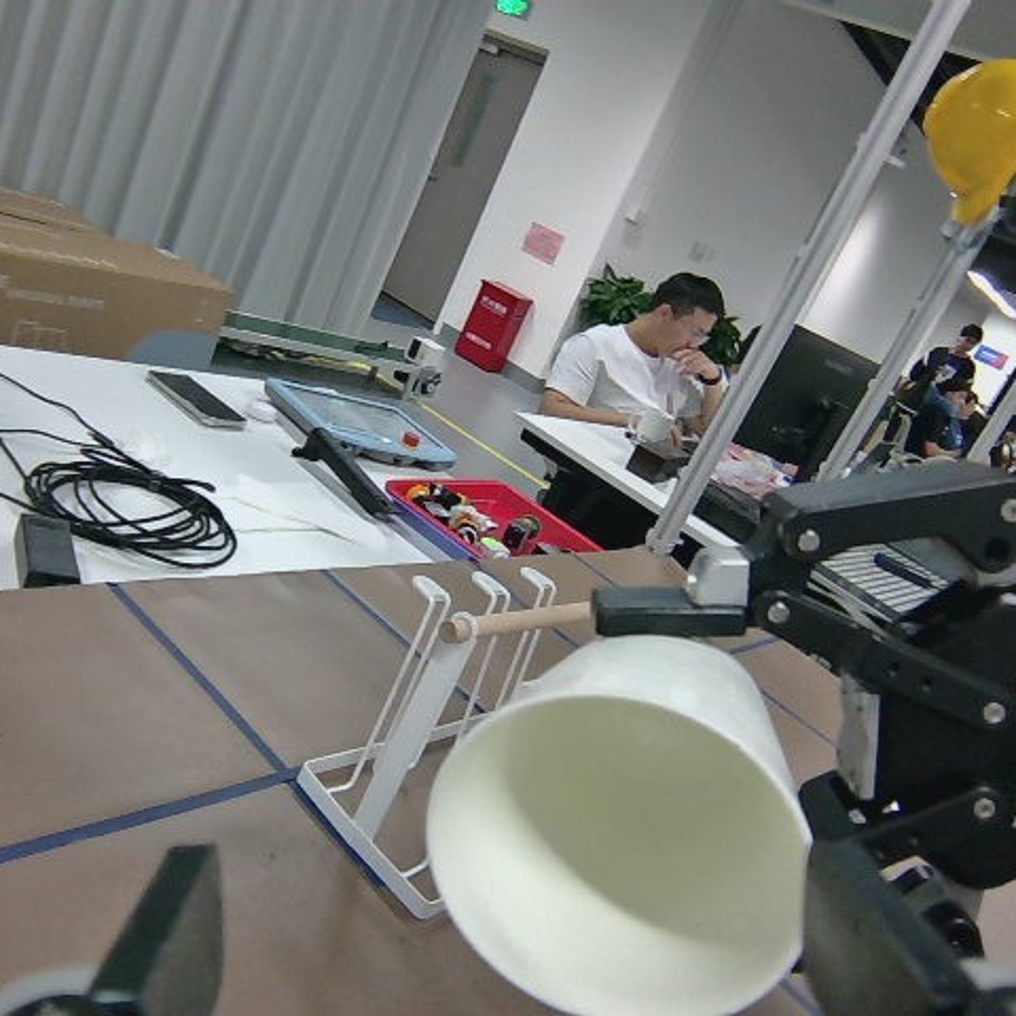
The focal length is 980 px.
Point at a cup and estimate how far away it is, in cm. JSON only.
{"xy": [619, 830], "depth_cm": 25.2}
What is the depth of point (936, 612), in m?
0.27
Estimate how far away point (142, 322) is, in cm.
320.3
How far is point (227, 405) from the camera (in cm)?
149.9
